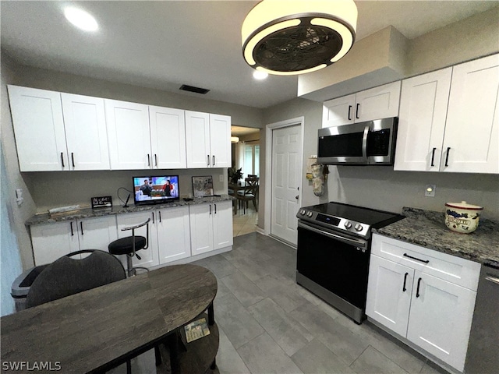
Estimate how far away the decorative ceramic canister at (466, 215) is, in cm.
151.1
